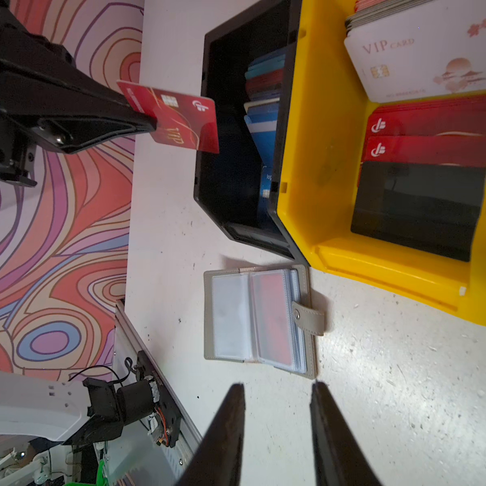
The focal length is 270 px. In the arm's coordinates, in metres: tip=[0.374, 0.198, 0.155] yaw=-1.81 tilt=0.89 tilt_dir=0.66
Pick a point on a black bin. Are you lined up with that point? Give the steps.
Black bin: at (224, 202)
Going straight down, the gripper lands at: (419, 324)
Gap right in the picture ~ -0.175 m
Gap up in the picture ~ 0.097 m
Picture right, in the arm's axes = (cos(yaw), sin(yaw)) = (cos(-1.81), sin(-1.81)) = (-0.237, -0.972)
Picture up, in the arm's axes = (-sin(yaw), cos(yaw)) = (0.972, -0.237)
Move = gap right * picture right + gap up * picture up = -0.175 * (-0.237, -0.972) + 0.097 * (0.972, -0.237) = (0.136, 0.147) m
Target = tip + move = (0.374, 0.198) + (0.136, 0.147) = (0.510, 0.345) m
Length of the move = sqrt(0.136**2 + 0.147**2) = 0.200 m
Lined up (within 0.02 m)? 0.200 >= 0.02, so no
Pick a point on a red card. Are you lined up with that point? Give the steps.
Red card: at (186, 126)
Going straight down, the gripper lands at: (419, 324)
Gap right in the picture ~ -0.124 m
Gap up in the picture ~ 0.136 m
Picture right, in the arm's axes = (cos(yaw), sin(yaw)) = (cos(-1.81), sin(-1.81)) = (-0.237, -0.972)
Picture up, in the arm's axes = (-sin(yaw), cos(yaw)) = (0.972, -0.237)
Move = gap right * picture right + gap up * picture up = -0.124 * (-0.237, -0.972) + 0.136 * (0.972, -0.237) = (0.162, 0.088) m
Target = tip + move = (0.374, 0.198) + (0.162, 0.088) = (0.536, 0.286) m
Length of the move = sqrt(0.162**2 + 0.088**2) = 0.184 m
Lined up (within 0.02 m)? 0.184 >= 0.02, so no
